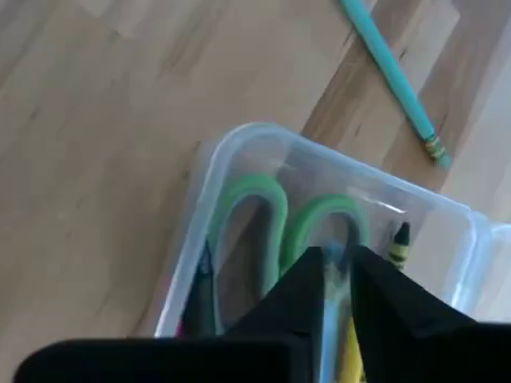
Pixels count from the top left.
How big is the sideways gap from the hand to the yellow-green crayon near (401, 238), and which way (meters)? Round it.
right by 0.04
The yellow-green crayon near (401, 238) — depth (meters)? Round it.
0.17
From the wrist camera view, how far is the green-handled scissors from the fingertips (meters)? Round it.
0.04
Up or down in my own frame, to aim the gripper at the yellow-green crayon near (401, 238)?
down
